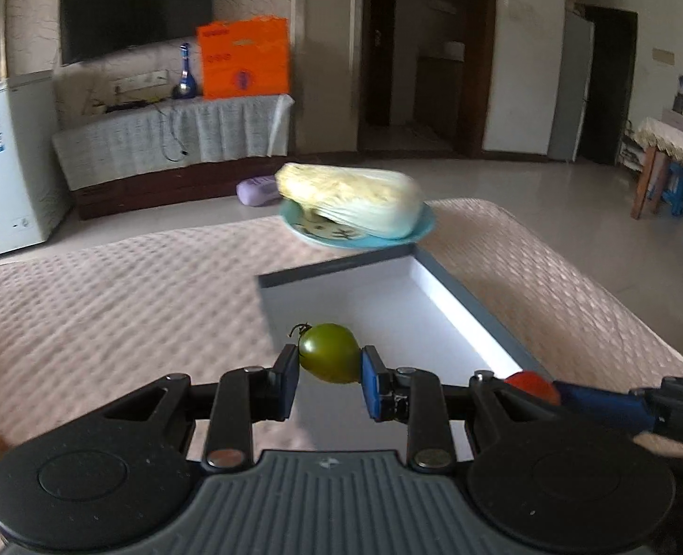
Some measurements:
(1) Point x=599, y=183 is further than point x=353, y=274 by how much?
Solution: about 6.9 feet
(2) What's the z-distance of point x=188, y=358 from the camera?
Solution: about 0.9 feet
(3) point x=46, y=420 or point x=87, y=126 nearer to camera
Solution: point x=46, y=420
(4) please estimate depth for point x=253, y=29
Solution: about 4.0 feet
